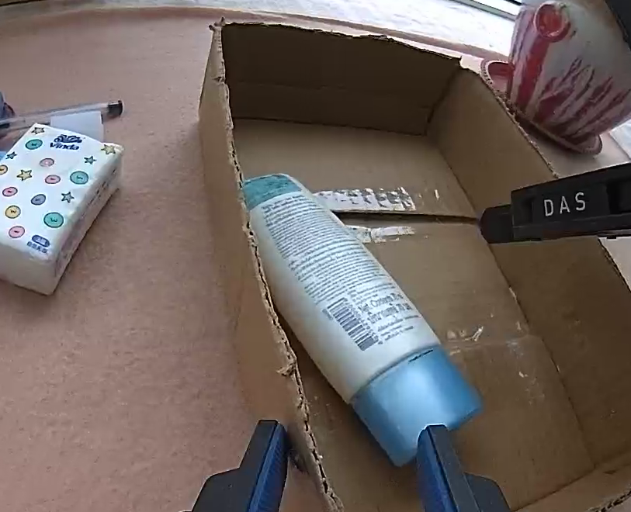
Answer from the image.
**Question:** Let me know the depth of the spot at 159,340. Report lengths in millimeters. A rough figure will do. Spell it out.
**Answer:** one hundred eighty-two millimetres

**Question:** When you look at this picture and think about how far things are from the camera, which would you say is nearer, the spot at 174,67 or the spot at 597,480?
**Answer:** the spot at 597,480

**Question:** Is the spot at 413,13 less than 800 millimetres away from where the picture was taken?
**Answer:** yes

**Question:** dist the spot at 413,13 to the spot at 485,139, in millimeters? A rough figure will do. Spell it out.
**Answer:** three hundred forty-five millimetres

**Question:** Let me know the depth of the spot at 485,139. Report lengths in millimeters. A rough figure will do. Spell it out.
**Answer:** two hundred seventy-four millimetres

